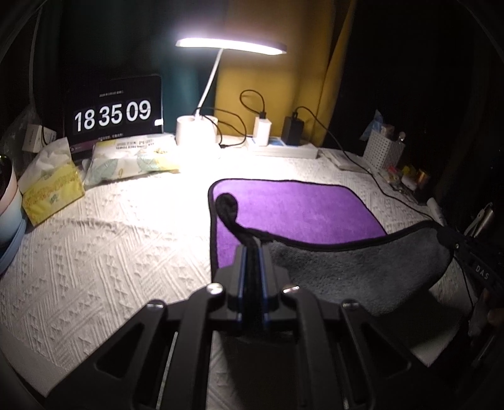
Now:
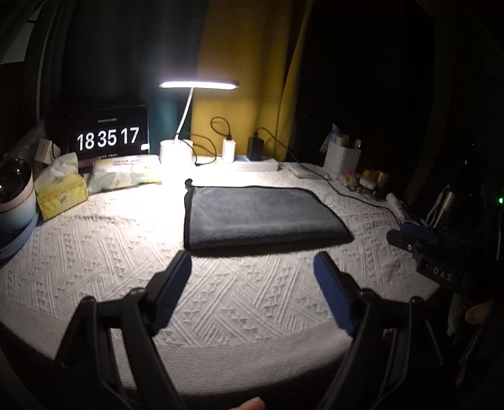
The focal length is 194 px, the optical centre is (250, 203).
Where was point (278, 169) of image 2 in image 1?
[317, 156]
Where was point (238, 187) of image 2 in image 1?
[274, 181]
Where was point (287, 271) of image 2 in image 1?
hidden
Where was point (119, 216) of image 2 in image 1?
[121, 222]
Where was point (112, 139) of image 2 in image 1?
[116, 116]
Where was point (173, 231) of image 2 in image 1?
[195, 248]
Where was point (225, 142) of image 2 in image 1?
[258, 121]
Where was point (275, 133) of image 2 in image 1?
[316, 114]
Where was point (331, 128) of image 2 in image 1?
[374, 114]
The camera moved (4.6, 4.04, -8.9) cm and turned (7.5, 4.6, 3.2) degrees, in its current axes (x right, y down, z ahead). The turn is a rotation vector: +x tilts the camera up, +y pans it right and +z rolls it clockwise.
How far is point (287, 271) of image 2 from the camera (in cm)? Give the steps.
Same point in image 1: hidden, so can't triangulate
Estimated depth ≈ 26.4 cm
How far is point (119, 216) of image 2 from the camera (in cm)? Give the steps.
Same point in image 1: (121, 222)
Lens distortion: too large to triangulate
Estimated depth ≈ 29.2 cm
